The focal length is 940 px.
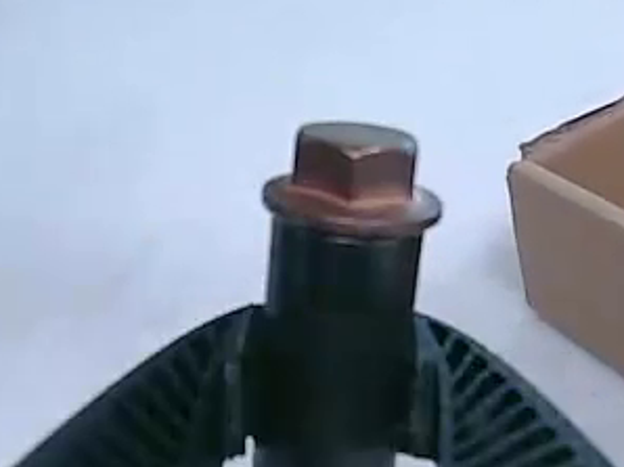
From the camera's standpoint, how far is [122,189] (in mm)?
307

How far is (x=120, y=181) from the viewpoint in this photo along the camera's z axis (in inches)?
12.27

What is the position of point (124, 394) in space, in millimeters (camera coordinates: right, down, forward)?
(-21, 18, 108)

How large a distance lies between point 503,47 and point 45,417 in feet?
0.719

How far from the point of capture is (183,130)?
1.106ft

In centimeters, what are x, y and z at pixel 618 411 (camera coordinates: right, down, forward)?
(6.3, 3.6, 19.2)

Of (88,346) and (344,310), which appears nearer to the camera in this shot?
(344,310)

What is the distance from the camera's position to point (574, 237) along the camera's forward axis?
19.0cm

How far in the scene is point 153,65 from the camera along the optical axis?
0.396m

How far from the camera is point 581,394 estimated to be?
0.651 feet

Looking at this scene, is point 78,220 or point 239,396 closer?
point 239,396

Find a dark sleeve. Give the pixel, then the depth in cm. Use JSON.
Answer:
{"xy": [338, 313], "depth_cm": 11.0}

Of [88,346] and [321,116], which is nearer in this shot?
[88,346]

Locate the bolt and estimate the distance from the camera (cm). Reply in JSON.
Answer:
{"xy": [357, 170], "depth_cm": 10.5}

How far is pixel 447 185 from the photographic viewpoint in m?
0.276

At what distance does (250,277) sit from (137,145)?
100 mm

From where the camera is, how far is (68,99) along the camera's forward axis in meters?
0.379

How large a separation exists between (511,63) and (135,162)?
0.140 meters

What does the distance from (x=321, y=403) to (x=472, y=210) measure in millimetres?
157
